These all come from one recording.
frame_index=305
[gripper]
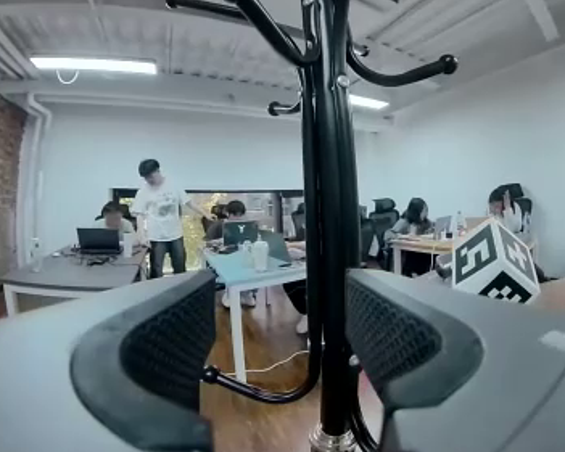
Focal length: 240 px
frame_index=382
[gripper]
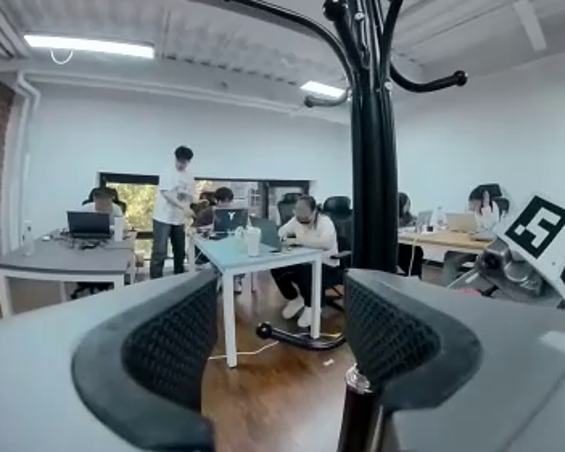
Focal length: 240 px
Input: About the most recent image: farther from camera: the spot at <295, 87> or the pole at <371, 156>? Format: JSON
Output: {"estimate": "spot at <295, 87>"}
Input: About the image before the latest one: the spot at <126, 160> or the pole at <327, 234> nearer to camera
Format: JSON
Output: {"estimate": "pole at <327, 234>"}
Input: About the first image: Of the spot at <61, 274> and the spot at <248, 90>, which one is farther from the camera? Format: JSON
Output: {"estimate": "spot at <248, 90>"}
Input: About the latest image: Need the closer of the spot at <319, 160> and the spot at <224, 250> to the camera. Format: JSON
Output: {"estimate": "spot at <224, 250>"}
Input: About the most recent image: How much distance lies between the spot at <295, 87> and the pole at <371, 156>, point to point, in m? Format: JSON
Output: {"estimate_m": 3.72}
